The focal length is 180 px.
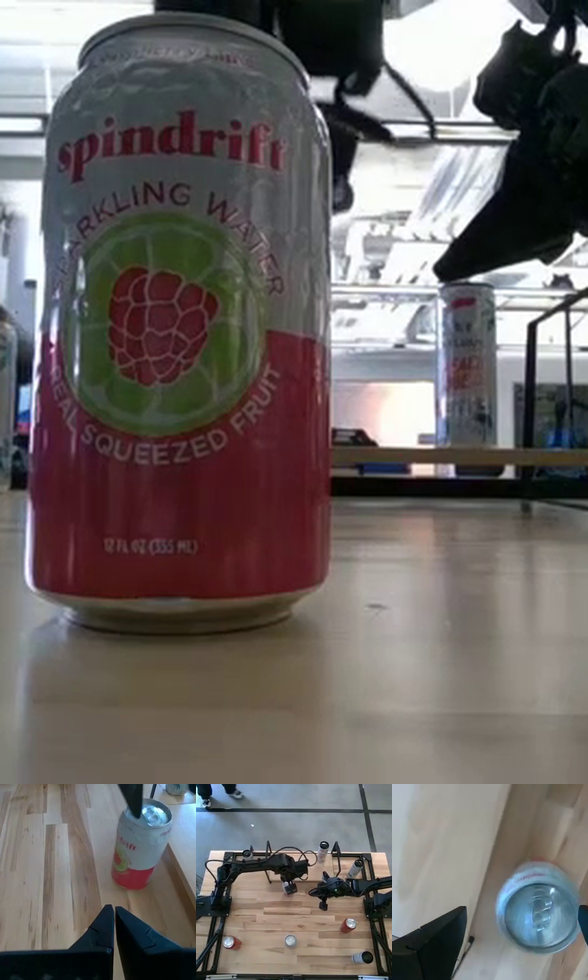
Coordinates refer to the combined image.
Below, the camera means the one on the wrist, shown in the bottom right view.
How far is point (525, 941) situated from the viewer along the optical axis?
0.125 m

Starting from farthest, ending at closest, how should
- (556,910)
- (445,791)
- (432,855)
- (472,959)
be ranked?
(472,959)
(432,855)
(445,791)
(556,910)

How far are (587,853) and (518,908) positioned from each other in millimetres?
146

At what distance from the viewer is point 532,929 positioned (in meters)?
0.121

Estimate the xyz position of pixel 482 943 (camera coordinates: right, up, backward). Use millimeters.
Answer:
(-11, -95, -274)

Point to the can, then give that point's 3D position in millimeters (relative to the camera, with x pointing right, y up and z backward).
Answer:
[538,913], at (34, -22, -118)

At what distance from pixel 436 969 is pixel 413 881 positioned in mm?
173

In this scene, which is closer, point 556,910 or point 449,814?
point 556,910

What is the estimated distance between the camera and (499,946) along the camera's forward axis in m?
0.268

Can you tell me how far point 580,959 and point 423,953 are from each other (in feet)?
0.822

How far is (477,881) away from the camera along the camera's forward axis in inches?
8.10

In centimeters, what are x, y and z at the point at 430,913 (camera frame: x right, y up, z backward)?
(-7.4, -4.0, -23.0)

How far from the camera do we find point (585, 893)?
0.724ft

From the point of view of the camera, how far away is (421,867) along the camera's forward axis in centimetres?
21.9

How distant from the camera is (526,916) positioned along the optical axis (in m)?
0.121

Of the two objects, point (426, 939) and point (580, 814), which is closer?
point (426, 939)

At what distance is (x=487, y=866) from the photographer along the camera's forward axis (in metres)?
0.199

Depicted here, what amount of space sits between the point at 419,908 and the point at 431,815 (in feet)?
0.376
